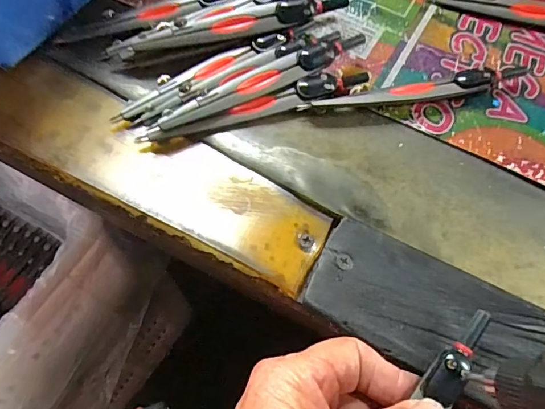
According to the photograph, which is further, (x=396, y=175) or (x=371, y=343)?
(x=396, y=175)

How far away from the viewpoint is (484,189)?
0.786ft

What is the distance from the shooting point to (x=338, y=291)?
0.672 ft

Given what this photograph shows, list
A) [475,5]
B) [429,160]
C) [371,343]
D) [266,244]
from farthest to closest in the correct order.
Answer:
[475,5]
[429,160]
[266,244]
[371,343]

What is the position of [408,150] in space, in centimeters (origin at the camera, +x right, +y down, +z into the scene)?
(7.4, -2.9, 24.8)

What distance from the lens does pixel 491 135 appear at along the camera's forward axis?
25.2cm

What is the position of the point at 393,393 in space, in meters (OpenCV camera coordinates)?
(0.049, 0.077, 0.185)

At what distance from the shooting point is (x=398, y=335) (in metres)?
0.198

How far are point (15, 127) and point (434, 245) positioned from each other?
0.755 ft

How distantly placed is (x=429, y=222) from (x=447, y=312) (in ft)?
0.157

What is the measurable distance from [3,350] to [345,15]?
12.67 inches

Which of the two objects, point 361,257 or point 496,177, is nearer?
point 361,257

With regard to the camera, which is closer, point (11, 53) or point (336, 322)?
point (336, 322)

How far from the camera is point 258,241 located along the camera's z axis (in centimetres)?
22.2

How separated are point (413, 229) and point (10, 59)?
0.780ft

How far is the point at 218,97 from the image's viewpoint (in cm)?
24.1

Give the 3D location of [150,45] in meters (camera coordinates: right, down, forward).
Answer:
(-0.069, -0.090, 0.254)

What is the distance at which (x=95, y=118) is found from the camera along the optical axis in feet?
0.813

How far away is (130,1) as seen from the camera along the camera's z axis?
11.35 inches

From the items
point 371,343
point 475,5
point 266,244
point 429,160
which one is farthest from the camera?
point 475,5

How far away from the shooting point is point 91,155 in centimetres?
24.0

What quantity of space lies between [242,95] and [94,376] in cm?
30.1
